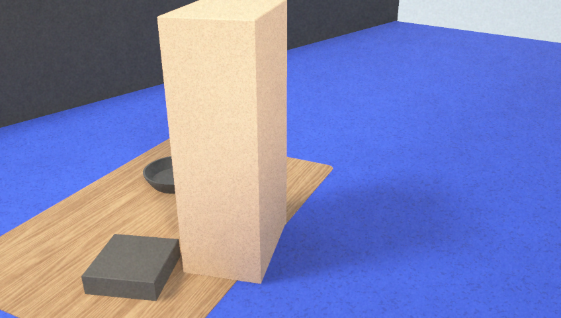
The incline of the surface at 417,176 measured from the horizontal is 0 degrees.
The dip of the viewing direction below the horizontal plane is 25 degrees.
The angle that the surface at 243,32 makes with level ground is 90 degrees.
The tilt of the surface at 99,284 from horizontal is 90 degrees.
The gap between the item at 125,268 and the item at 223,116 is 0.01 meters.
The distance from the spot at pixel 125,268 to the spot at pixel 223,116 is 0.18 meters.
